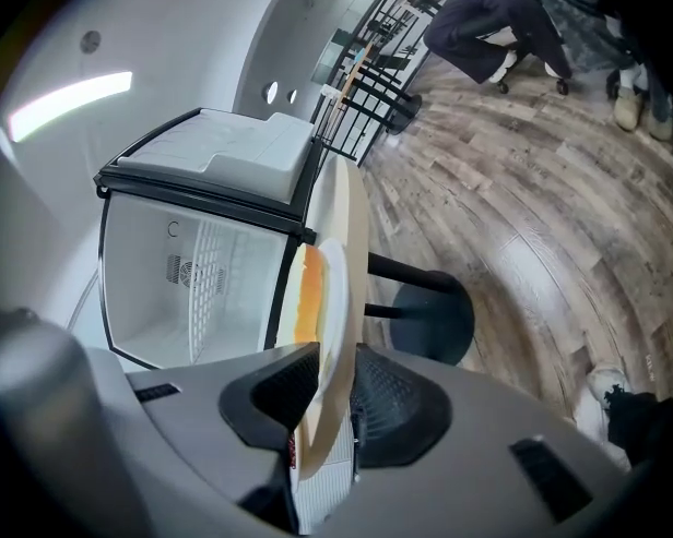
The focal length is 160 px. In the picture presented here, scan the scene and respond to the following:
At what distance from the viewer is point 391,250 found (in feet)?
3.975

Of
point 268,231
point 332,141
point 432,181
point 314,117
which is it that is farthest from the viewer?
point 332,141

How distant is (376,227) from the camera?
4.863 feet

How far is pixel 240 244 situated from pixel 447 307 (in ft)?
2.984

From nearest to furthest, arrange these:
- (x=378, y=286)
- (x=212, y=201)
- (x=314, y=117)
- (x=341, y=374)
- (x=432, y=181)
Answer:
(x=341, y=374)
(x=212, y=201)
(x=432, y=181)
(x=378, y=286)
(x=314, y=117)

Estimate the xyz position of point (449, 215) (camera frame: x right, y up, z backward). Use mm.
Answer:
(636, 301, -795)

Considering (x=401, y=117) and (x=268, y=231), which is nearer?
(x=268, y=231)

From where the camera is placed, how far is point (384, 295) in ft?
3.960

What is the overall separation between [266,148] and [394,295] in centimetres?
108.7

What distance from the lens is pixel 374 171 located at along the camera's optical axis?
1779 millimetres

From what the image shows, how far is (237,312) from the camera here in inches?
19.08

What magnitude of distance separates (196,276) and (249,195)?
0.221 m

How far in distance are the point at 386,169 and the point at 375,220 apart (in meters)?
0.601

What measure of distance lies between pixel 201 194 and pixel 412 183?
1.340 m

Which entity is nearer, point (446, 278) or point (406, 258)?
point (446, 278)

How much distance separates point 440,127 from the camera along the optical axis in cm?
88.4

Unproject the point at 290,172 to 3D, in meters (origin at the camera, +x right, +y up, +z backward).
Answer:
(-0.072, 0.147, -0.227)

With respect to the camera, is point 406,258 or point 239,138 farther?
point 406,258

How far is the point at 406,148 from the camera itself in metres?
1.258

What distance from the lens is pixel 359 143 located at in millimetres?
2181

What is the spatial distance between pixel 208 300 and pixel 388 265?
579mm

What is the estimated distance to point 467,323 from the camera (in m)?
0.608

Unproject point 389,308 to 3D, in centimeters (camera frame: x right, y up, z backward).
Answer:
(34.3, -25.7, -102.8)
